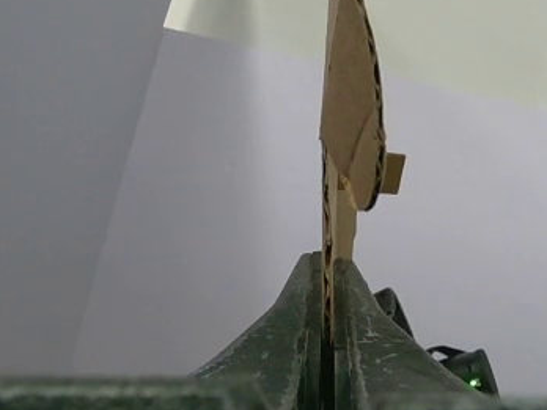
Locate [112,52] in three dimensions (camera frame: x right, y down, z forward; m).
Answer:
(-0.231, -0.221, 0.914)

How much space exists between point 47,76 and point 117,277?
1.117ft

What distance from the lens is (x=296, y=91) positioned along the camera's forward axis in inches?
38.55

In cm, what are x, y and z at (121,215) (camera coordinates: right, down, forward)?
(-23.9, 1.7, 101.0)

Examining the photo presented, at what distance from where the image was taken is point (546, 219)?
88.9 centimetres

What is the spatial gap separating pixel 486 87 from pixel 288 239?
1.294 feet

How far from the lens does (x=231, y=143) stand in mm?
985

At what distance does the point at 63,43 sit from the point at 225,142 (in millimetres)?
281

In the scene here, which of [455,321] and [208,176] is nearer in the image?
[455,321]

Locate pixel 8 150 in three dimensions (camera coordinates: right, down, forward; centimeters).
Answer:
(-31.9, -6.7, 77.9)

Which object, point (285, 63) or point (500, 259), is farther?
point (285, 63)

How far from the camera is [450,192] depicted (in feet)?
3.009

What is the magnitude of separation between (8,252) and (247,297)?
0.332m

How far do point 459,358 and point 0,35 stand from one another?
0.609 m

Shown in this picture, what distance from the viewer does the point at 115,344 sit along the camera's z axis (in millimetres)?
984

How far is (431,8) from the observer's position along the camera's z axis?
0.978 meters

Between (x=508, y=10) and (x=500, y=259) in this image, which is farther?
(x=508, y=10)

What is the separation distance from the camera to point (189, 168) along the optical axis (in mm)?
993

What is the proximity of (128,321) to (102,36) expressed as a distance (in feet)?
1.404

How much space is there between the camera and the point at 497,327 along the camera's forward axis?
0.872 metres

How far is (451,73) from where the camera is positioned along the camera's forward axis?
0.957 meters
